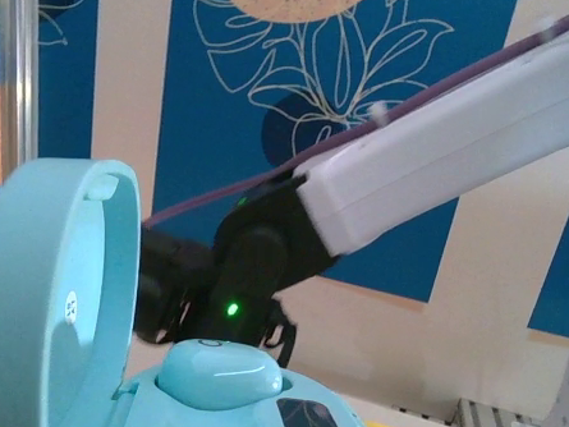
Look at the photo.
As the camera sees it, on which side, right or left, is the lid free to be touched without a sideways swipe also catching the light blue seated earbud at (210,375)?
(1) left
(2) right
(1) left
Suppose a haze effect is added that grows stronger toward the top of the picture; which of the light blue seated earbud at (210,375) or the lid looks hazier?
(1) the lid
(2) the light blue seated earbud
(1) the lid
A box must be placed so both the light blue seated earbud at (210,375) and the lid are to its left in the image. Which one should it sit just beside, the light blue seated earbud at (210,375) or the lid?
(1) the lid
(2) the light blue seated earbud
(2) the light blue seated earbud
